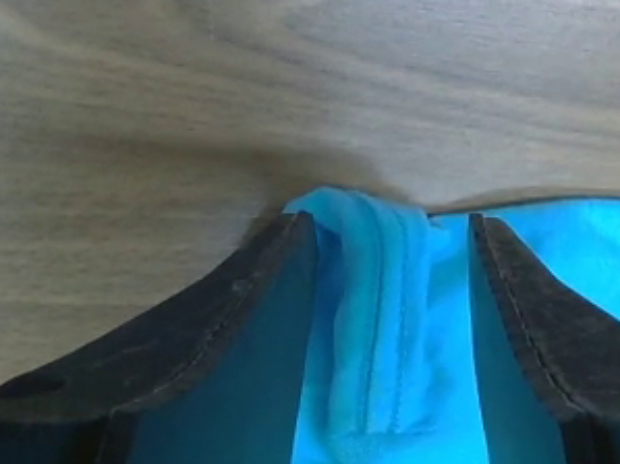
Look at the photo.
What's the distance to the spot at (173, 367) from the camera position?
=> The range from the camera to the spot at (173, 367) is 3.3 in.
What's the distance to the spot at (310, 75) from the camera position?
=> The range from the camera to the spot at (310, 75) is 6.9 in.
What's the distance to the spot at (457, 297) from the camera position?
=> The range from the camera to the spot at (457, 297) is 7.6 in.
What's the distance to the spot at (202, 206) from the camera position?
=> The range from the camera to the spot at (202, 206) is 7.1 in.
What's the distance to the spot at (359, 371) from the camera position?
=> The range from the camera to the spot at (359, 371) is 7.0 in.
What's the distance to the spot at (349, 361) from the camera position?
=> The range from the camera to the spot at (349, 361) is 7.0 in.
